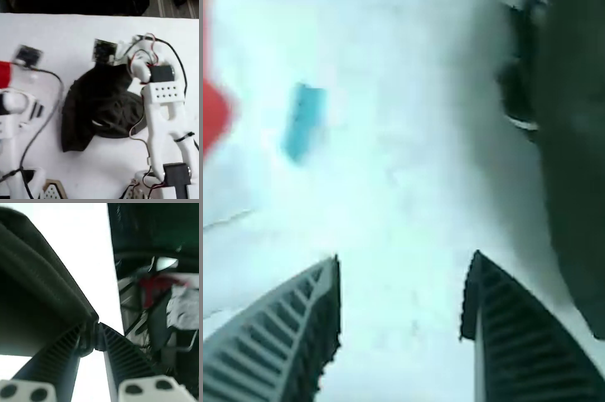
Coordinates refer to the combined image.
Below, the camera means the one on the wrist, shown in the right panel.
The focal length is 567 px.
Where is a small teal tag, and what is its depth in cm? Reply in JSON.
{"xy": [303, 119], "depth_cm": 24.4}
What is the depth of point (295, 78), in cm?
25.1
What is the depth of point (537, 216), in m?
0.242
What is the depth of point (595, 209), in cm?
19.9
